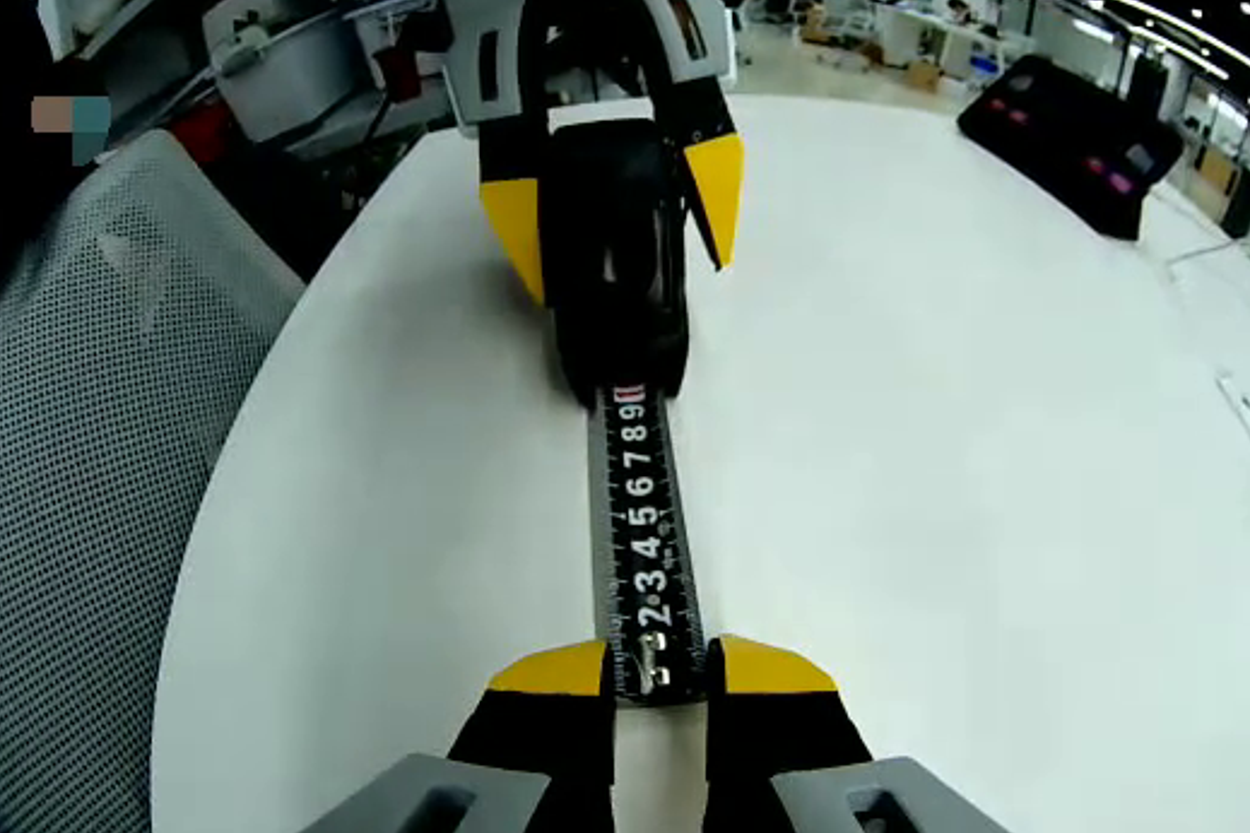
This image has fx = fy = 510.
What's the tape measure's width? In centimeters, please. Just the number.
Answer:
2.5
What's the z-distance of the tape measure from the camera? In centimeters, please. Just the number.
Answer:
11.9
